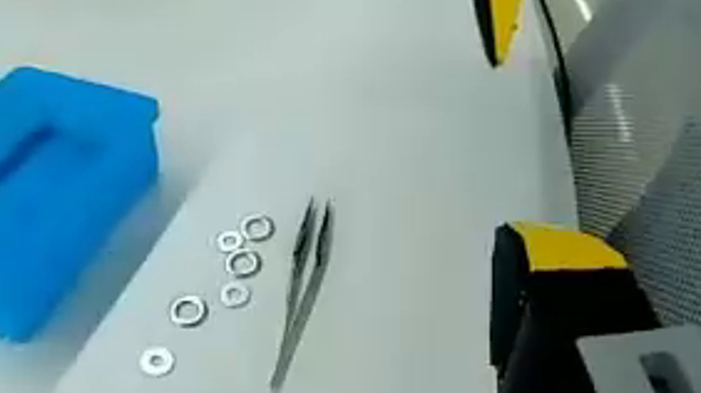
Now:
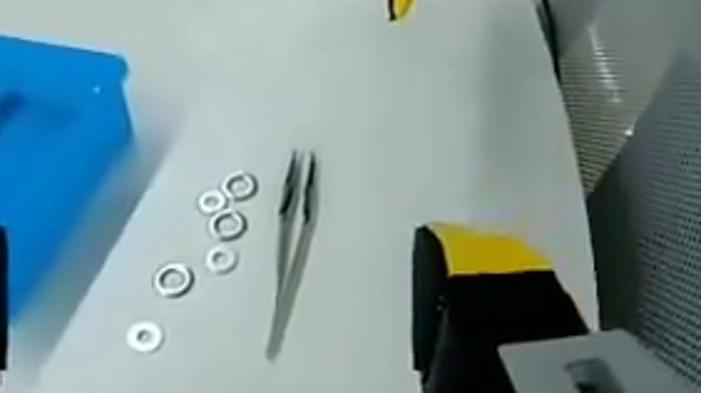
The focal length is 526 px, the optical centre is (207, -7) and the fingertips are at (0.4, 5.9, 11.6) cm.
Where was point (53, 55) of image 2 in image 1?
[88, 92]
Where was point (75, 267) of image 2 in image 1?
[95, 292]
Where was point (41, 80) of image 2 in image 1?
[75, 114]
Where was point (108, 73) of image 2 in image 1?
[140, 113]
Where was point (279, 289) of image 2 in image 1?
[287, 326]
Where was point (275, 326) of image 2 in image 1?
[280, 361]
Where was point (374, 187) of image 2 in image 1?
[388, 232]
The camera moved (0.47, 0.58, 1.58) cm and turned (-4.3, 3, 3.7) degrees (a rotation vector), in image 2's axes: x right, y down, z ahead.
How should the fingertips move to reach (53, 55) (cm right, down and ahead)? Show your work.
Same point in image 1: (88, 92)
Lens distortion: too large to triangulate
Depth by eye ≈ 31.8 cm
Right of the camera ≈ -9.6 cm
Down from the camera ≈ 3.9 cm
Offset = (right, down, depth) − fingertips = (-9.6, 3.9, 31.8) − (0.4, 5.9, 11.6) = (-10.0, -2.0, 20.2) cm
Between the fingers? no
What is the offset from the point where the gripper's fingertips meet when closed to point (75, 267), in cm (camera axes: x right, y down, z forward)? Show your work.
Same point in image 1: (95, 292)
Lens distortion: too large to triangulate
Depth by eye ≈ 23.4 cm
Right of the camera ≈ -6.6 cm
Down from the camera ≈ 13.8 cm
Offset = (right, down, depth) − fingertips = (-6.6, 13.8, 23.4) − (0.4, 5.9, 11.6) = (-7.0, 7.9, 11.8) cm
Between the fingers? no
